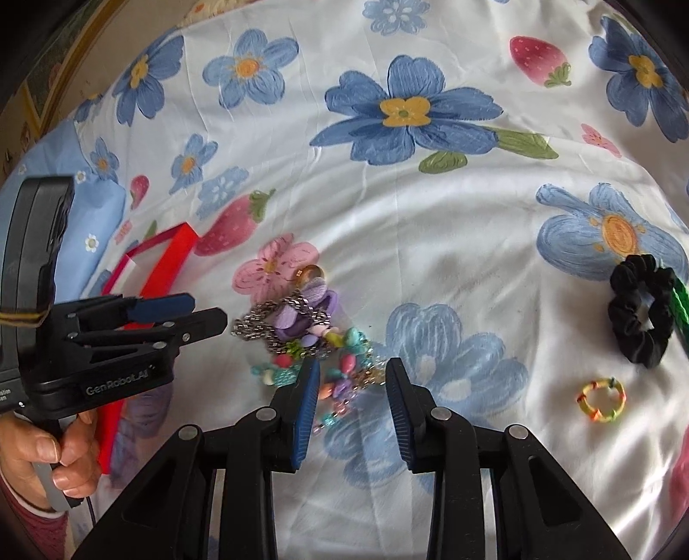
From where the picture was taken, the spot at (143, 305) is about fifteen centimetres away.
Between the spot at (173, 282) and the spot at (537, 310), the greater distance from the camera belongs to the spot at (173, 282).
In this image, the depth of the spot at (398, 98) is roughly thirty-three centimetres.
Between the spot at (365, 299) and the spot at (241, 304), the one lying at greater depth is the spot at (241, 304).
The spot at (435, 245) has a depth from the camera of eighteen centimetres.
